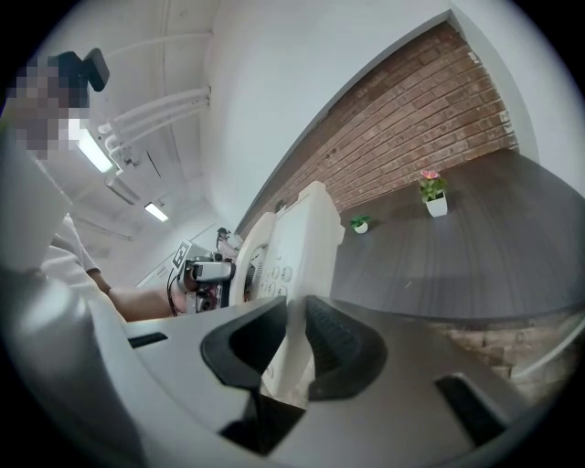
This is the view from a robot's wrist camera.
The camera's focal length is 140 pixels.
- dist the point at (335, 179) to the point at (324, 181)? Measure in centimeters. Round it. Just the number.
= 10
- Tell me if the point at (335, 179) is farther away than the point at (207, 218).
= No
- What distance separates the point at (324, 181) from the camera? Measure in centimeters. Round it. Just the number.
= 114
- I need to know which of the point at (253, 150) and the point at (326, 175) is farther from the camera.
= point at (253, 150)
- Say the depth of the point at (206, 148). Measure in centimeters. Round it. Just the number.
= 202
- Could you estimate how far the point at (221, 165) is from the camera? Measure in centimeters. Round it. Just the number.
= 199
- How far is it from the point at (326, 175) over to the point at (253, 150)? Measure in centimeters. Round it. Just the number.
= 80
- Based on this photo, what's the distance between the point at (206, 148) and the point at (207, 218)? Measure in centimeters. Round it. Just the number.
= 284
